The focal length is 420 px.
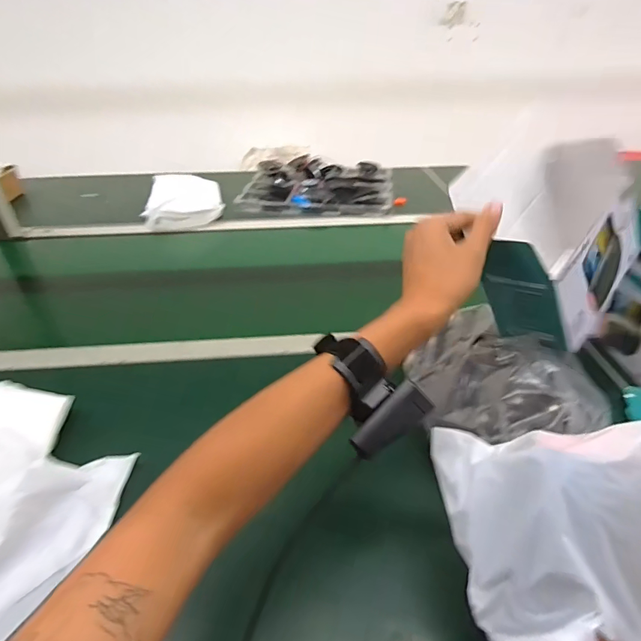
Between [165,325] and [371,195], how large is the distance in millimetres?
660

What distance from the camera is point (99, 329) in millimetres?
1139

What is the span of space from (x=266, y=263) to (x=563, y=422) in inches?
35.29

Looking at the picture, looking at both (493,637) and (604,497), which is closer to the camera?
(604,497)

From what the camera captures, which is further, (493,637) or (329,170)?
(329,170)

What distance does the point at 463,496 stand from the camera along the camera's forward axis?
0.320 meters

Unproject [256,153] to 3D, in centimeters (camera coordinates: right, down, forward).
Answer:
(-33.4, -87.3, 218.6)

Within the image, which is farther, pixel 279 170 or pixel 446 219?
pixel 279 170

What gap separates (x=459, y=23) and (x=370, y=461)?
273.1 cm

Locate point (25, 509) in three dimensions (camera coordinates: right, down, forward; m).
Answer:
(-0.282, 0.181, 0.400)

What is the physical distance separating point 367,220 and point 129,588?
93.4 cm

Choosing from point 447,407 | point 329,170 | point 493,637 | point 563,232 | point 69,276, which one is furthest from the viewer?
point 329,170

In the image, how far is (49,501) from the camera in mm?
413

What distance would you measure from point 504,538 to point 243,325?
999mm

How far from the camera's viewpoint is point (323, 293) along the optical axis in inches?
49.31

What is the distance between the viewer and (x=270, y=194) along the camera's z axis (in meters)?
1.125

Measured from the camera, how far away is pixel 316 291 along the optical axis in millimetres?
1246

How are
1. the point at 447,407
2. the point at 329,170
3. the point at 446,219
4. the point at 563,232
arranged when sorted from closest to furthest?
the point at 446,219 → the point at 447,407 → the point at 563,232 → the point at 329,170

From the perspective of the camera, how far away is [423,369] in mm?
535

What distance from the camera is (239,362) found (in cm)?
62.3

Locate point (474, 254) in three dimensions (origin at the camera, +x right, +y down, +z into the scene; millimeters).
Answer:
(137, -59, 373)

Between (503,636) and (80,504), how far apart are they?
0.400 meters

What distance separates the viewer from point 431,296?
0.362 metres
